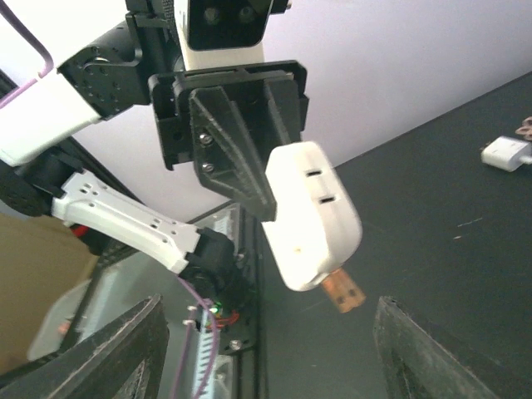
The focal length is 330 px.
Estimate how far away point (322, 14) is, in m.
0.58
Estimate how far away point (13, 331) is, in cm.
241.9
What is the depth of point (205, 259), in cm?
47.8
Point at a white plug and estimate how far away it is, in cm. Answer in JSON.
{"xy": [507, 153], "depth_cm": 46.0}
